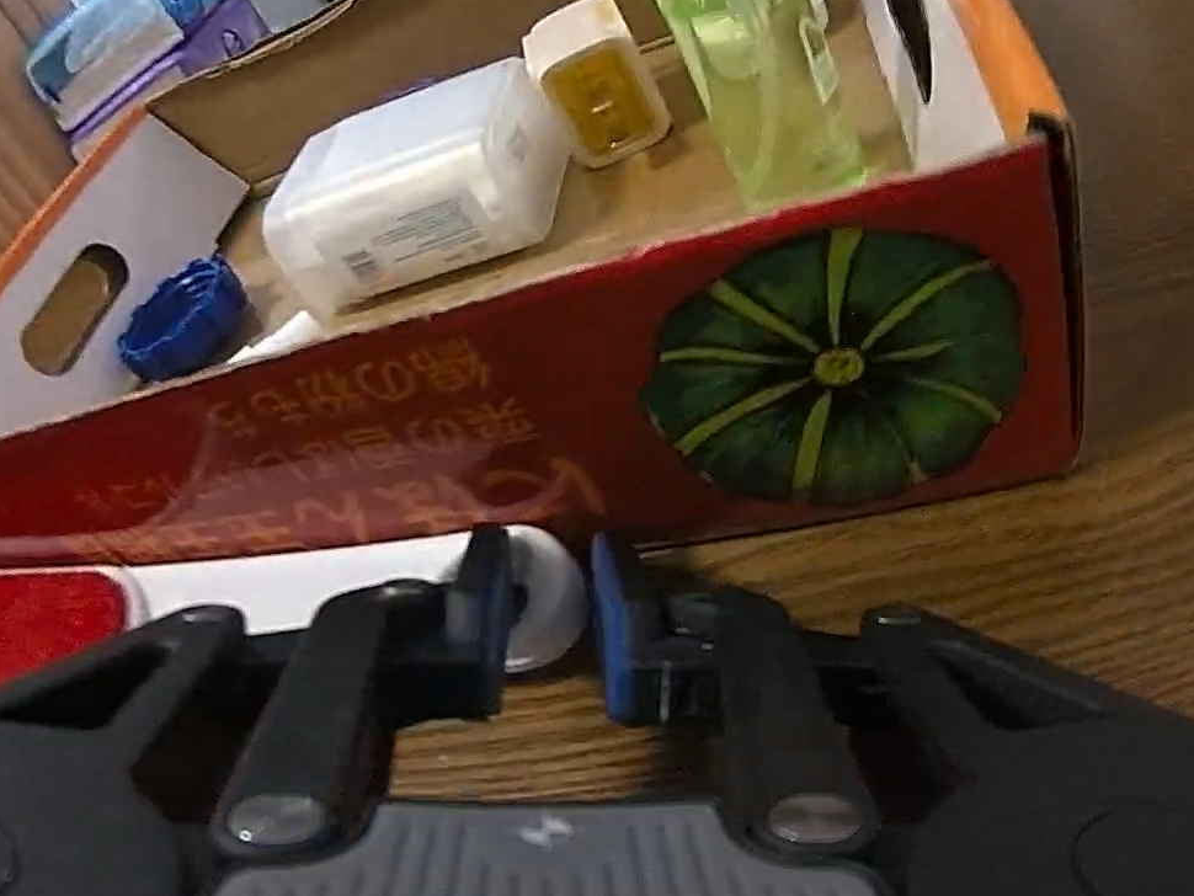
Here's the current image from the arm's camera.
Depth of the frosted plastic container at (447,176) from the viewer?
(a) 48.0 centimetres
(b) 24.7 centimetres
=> b
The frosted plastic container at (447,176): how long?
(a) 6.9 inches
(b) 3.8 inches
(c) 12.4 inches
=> b
